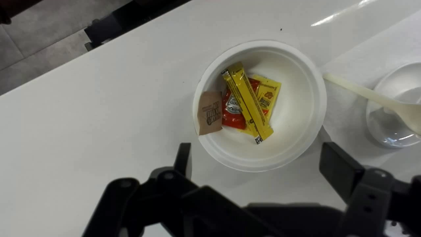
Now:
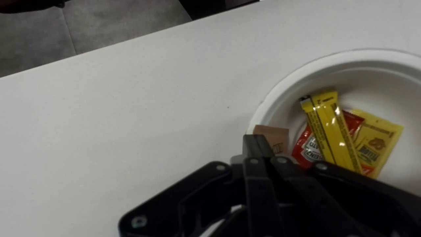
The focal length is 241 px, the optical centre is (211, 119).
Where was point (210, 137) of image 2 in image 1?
[170, 111]
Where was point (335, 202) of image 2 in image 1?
on the gripper
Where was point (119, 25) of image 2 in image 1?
[60, 15]
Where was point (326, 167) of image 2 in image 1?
on the gripper
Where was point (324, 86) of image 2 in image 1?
[233, 63]
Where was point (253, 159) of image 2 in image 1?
on the gripper
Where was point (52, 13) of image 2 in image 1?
out of view
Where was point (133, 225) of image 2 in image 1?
on the gripper
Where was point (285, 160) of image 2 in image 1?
on the gripper
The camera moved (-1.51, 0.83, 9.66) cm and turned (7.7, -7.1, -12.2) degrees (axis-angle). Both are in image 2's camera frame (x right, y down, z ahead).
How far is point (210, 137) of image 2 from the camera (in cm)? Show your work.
Same point in image 1: (170, 111)
Lens distortion: small
Corrected for the turn = (170, 111) rotated by (-7.7, 7.1, 12.2) degrees = (199, 138)
Shift in x = 199 - 210 = -11 px
Pixels from centre = 199 - 211 = -12 px
Depth = (focal length * move right - pixels from centre * move ahead) / shift = (241 * (-1.51) - (-12) * 9.66) / (-11) = (-363.91 - (-115.92)) / (-11) = -247.99 / (-11) = 22.5 cm
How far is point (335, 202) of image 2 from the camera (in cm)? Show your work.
Same point in image 1: it moves with the camera, so can't triangulate
Depth by eye: about 8.9 cm
